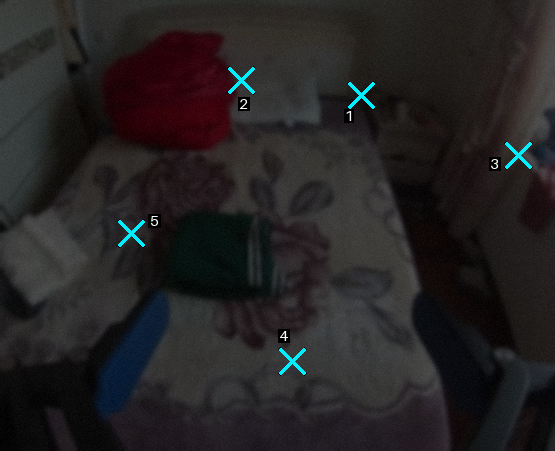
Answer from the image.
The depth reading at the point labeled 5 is 108 cm.
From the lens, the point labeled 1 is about 208 cm away.
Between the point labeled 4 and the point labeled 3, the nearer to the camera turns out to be the point labeled 4.
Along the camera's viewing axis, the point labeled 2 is 191 cm out.
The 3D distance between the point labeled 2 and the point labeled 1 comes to 94 cm.
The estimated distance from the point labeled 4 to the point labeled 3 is 150 cm.
